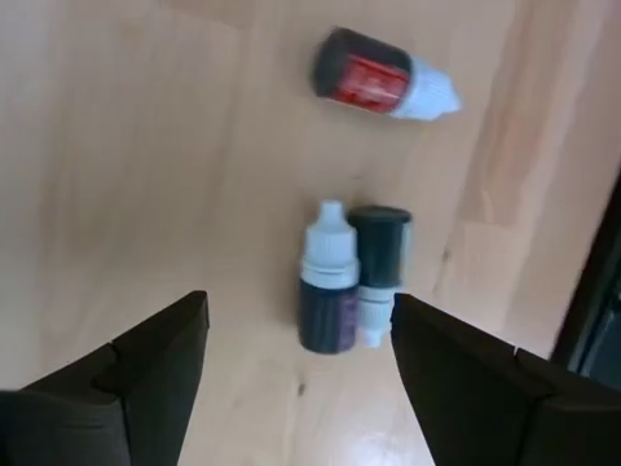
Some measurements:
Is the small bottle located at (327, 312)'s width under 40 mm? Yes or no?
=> yes
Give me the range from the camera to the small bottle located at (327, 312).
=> 131 mm
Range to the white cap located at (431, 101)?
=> 124 mm
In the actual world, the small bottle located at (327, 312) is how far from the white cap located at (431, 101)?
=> 71 mm
